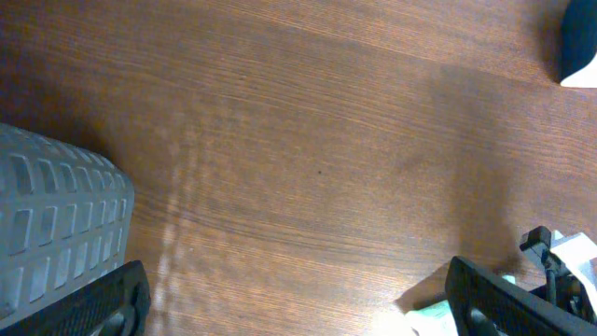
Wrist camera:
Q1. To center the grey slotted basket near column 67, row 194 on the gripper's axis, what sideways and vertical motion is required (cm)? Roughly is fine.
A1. 17 cm to the left, 4 cm down

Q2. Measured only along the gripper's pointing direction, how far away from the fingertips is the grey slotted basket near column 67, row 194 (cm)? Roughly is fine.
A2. 12 cm

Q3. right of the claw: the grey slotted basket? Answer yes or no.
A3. no

